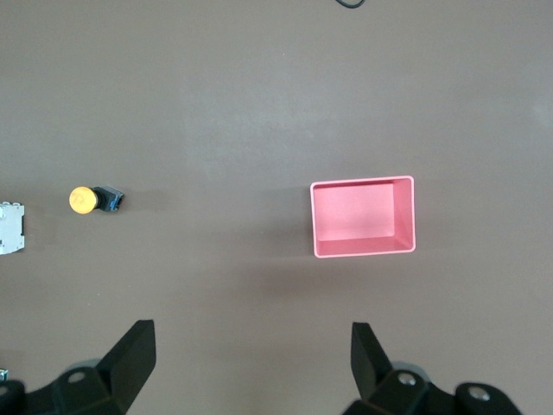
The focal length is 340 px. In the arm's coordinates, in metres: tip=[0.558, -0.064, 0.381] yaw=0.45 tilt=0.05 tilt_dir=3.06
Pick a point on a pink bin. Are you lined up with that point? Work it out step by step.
Pink bin: at (364, 216)
Going straight down, the gripper lands at: (281, 224)
Error right in the picture ≈ 0.134 m
Error up in the picture ≈ 0.012 m
Picture right, in the arm's axes = (cos(yaw), sin(yaw)) = (cos(0.45), sin(0.45)) = (0.900, 0.435)
Picture up, in the arm's axes = (-sin(yaw), cos(yaw)) = (-0.435, 0.900)
Move = error right · picture right + error up · picture up = 0.134 · (0.900, 0.435) + 0.012 · (-0.435, 0.900) = (0.115, 0.069) m
Goal = tip + move = (0.558, -0.064) + (0.115, 0.069) = (0.673, 0.005) m
Length of the move = √(0.115² + 0.069²) = 0.134 m
Lined up (within 0.02 m)? 0.134 ≥ 0.02, so no
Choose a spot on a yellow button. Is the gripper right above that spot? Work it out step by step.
Yellow button: at (83, 199)
Going straight down, the gripper lands at: (281, 224)
Error right in the picture ≈ -0.280 m
Error up in the picture ≈ 0.050 m
Picture right, in the arm's axes = (cos(yaw), sin(yaw)) = (cos(0.45), sin(0.45)) = (0.900, 0.435)
Picture up, in the arm's axes = (-sin(yaw), cos(yaw)) = (-0.435, 0.900)
Move = error right · picture right + error up · picture up = -0.280 · (0.900, 0.435) + 0.050 · (-0.435, 0.900) = (-0.274, -0.077) m
Goal = tip + move = (0.558, -0.064) + (-0.274, -0.077) = (0.284, -0.141) m
Length of the move = √((-0.274)² + (-0.077)²) = 0.285 m
Lined up (within 0.02 m)? 0.285 ≥ 0.02, so no
